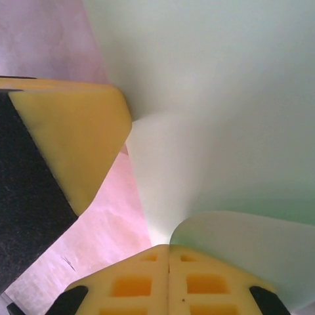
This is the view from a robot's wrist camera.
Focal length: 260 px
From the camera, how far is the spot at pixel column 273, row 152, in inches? Approximately 2.6 inches.
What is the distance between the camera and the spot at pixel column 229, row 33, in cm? Approximately 6.4 centimetres.
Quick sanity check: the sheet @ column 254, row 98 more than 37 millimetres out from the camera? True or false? True.
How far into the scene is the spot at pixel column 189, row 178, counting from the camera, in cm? Approximately 8.9 centimetres.
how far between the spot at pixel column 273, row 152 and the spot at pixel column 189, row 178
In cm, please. Approximately 3.1 centimetres.
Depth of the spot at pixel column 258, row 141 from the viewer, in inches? Approximately 2.7 inches.
